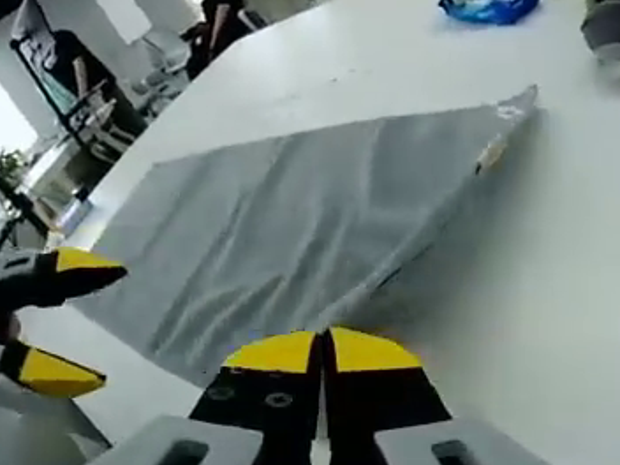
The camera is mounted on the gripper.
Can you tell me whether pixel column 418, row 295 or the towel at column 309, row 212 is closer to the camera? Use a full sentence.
Between pixel column 418, row 295 and the towel at column 309, row 212, the lens is nearest to pixel column 418, row 295.

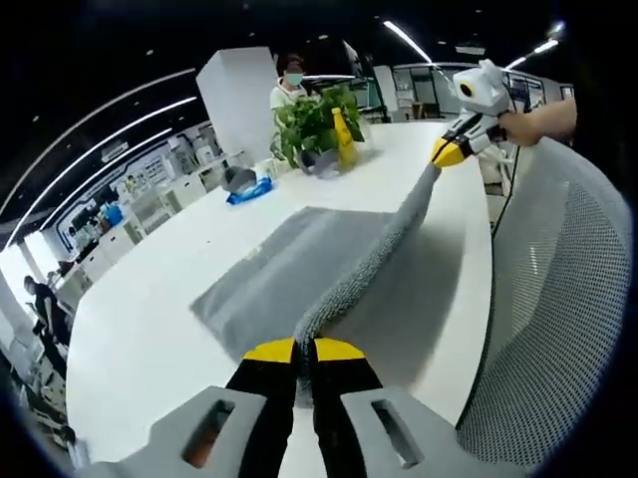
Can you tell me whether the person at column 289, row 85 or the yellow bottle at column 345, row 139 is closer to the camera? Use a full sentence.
Between the person at column 289, row 85 and the yellow bottle at column 345, row 139, the lens is nearest to the yellow bottle.

